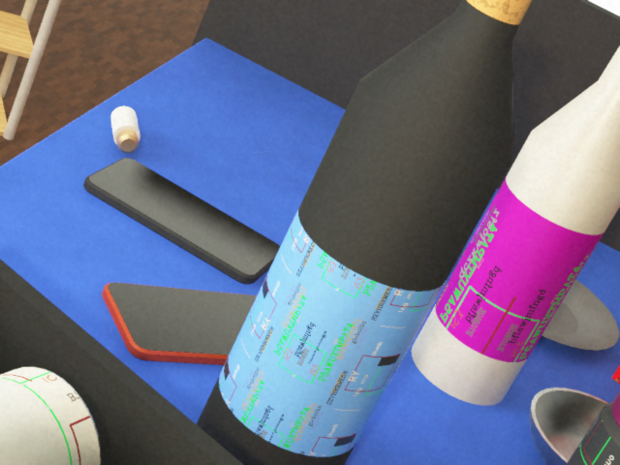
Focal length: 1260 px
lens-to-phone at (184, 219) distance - 93.4 cm
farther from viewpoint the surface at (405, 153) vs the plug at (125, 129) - the plug at (125, 129)
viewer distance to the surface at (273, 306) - 67.2 cm
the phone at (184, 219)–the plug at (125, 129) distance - 11.1 cm
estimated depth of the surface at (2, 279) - 65.1 cm
